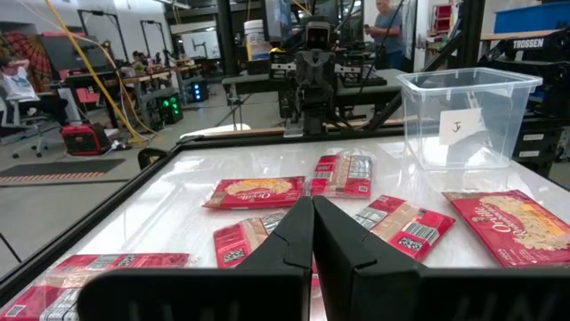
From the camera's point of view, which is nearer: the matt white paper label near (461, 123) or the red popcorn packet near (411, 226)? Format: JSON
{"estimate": "red popcorn packet"}

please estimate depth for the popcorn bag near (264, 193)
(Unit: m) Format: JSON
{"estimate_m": 0.481}

